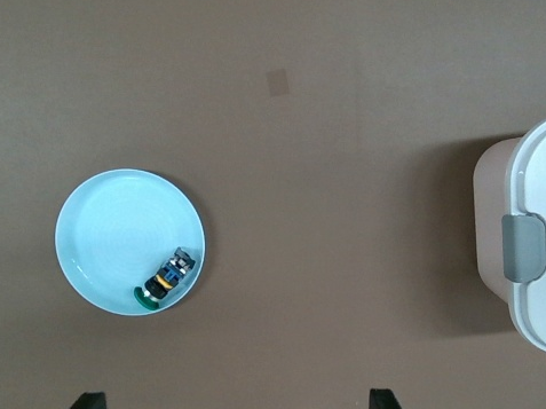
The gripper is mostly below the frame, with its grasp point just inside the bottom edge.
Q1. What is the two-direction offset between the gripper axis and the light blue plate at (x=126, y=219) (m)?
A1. 0.170 metres left; 0.042 metres up

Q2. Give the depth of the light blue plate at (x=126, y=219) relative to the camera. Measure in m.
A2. 0.557 metres

